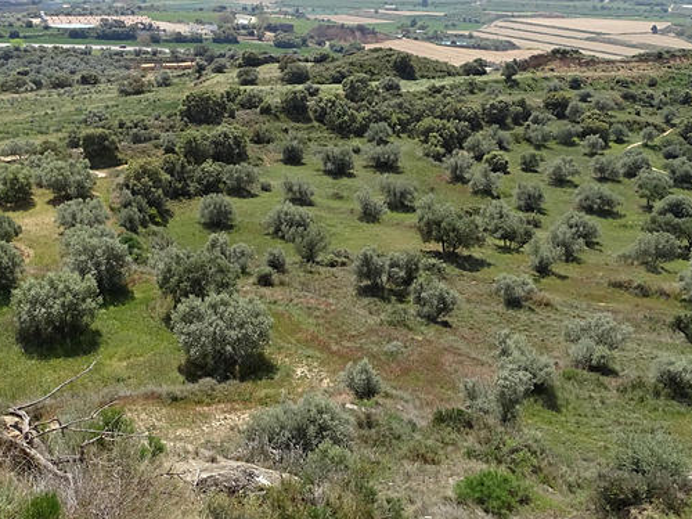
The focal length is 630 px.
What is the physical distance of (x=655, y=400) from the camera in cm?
2365

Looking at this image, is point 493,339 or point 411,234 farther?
point 411,234

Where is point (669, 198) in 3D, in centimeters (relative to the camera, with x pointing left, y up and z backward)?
(-2460, 467, -4988)

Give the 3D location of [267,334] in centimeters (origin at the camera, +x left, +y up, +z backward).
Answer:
(309, -291, -2436)

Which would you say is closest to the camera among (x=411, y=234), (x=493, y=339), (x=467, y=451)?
(x=467, y=451)

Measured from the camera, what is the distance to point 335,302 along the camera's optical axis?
32474 millimetres

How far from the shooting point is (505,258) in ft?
140

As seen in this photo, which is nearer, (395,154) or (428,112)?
(395,154)

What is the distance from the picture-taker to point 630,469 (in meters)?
15.3

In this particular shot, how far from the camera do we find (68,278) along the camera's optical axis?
24.9 meters

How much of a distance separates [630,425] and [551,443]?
3912 mm

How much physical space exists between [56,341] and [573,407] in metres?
19.9

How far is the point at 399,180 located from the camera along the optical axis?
5190 centimetres

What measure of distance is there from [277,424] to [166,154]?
38047 millimetres

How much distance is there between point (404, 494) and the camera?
561 inches

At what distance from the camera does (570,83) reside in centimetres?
8092

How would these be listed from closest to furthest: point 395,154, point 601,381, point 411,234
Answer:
point 601,381, point 411,234, point 395,154

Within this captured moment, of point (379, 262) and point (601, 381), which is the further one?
point (379, 262)

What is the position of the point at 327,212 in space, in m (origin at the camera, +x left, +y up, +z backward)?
(1.49, 3.57, -47.39)

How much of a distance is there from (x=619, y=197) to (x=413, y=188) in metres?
17.8

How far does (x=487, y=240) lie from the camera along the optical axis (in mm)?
46199

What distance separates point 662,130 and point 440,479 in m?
65.1

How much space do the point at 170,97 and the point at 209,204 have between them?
36538mm
